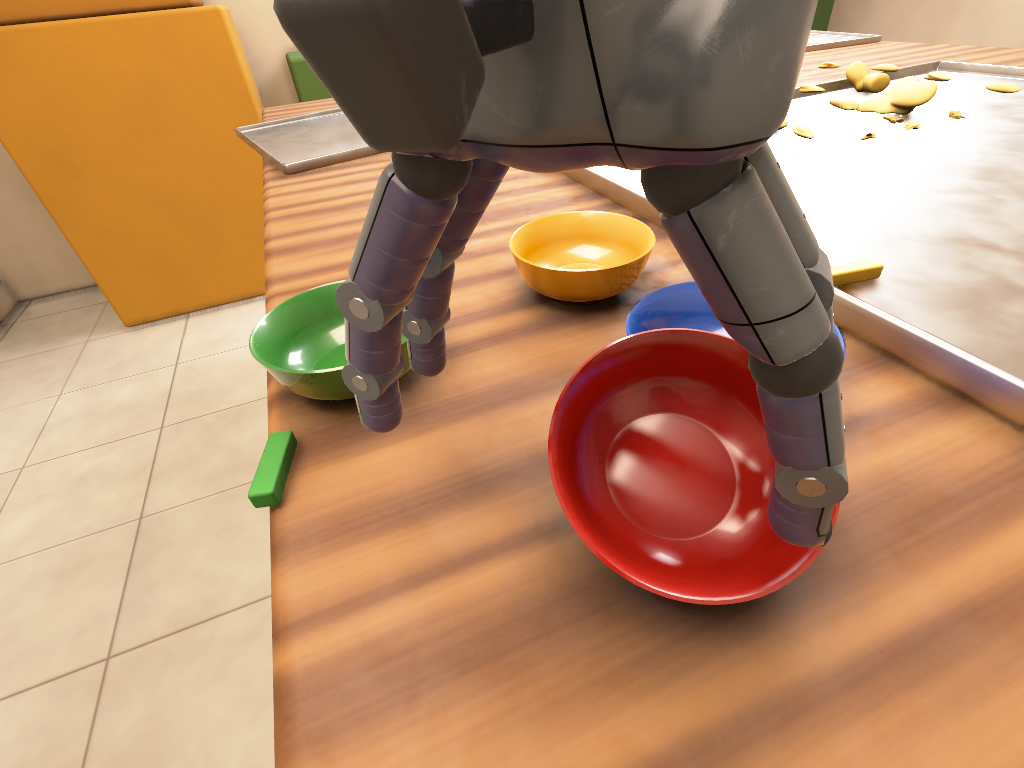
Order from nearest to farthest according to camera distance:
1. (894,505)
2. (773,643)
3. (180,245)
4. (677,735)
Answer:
(677,735)
(773,643)
(894,505)
(180,245)

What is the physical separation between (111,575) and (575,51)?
55.51 inches

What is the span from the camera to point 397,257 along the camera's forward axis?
15.9 cm

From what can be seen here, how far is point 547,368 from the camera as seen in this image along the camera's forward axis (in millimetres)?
350

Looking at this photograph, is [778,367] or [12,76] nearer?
[778,367]

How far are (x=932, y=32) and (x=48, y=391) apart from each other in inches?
156.78

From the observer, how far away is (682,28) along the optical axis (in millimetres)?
93

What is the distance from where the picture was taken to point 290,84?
2.117m

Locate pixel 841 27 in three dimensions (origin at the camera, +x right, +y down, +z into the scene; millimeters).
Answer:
(1804, -1952, 2705)

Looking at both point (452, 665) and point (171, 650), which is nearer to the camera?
point (452, 665)

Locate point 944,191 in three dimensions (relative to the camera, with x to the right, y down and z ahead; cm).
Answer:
(45.3, -20.2, 51.8)

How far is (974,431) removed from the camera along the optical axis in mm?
275

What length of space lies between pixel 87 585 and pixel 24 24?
1562mm

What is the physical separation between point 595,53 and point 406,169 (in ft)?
0.200

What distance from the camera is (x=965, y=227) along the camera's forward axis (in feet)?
1.478

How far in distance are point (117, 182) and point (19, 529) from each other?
1143 millimetres

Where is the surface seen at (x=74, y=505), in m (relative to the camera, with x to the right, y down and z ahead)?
(-1.104, 0.306, 1.246)

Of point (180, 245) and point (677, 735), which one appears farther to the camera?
point (180, 245)

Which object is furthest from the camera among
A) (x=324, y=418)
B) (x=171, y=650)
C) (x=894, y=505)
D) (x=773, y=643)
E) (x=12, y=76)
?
(x=12, y=76)

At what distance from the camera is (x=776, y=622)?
20.5 cm

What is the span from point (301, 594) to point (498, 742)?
11.2 centimetres

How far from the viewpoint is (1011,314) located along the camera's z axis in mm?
343

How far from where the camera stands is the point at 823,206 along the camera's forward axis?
0.513 metres
